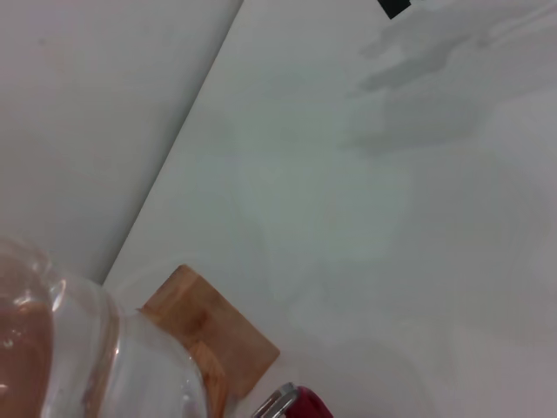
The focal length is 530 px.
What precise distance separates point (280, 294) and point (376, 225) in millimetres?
86

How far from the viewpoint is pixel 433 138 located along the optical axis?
1.339 ft

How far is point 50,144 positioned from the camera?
402mm

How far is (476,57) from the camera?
433mm

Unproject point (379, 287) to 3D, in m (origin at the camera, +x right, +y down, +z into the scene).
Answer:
(0.073, 0.052, 0.362)

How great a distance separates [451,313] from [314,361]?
93mm

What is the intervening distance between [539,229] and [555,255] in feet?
0.067

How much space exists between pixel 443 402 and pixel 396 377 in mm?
30

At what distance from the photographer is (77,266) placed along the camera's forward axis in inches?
17.36

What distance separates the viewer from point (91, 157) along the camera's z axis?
0.438 m

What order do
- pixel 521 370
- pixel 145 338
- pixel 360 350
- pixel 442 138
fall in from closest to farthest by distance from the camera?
1. pixel 145 338
2. pixel 521 370
3. pixel 360 350
4. pixel 442 138

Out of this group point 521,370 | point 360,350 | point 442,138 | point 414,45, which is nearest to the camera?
point 521,370

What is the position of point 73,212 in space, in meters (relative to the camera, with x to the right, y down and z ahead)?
(-0.160, 0.000, 0.430)

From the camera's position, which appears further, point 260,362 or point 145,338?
point 260,362

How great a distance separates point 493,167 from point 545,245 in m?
0.068

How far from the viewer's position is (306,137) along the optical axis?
45.3cm

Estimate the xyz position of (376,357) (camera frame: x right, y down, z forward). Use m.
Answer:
(0.066, 0.093, 0.339)

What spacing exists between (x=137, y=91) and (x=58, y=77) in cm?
8.3

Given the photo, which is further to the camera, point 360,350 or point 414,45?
point 414,45

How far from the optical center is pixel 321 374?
0.346m

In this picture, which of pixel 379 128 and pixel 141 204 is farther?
pixel 141 204

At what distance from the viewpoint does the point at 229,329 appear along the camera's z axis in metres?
0.299

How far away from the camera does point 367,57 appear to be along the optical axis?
0.476 meters
